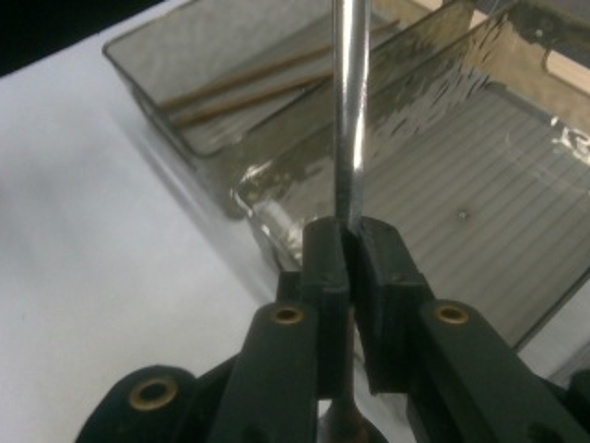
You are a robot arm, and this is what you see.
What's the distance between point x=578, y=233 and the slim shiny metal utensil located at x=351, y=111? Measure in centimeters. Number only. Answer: 26.1
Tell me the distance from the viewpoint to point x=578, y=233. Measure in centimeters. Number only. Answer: 26.7
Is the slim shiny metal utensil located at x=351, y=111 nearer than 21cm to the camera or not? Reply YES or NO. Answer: YES
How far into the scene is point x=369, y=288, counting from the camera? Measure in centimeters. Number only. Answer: 7.8
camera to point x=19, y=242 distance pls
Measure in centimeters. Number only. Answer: 31.7
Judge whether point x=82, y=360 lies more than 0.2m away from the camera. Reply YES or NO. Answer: YES
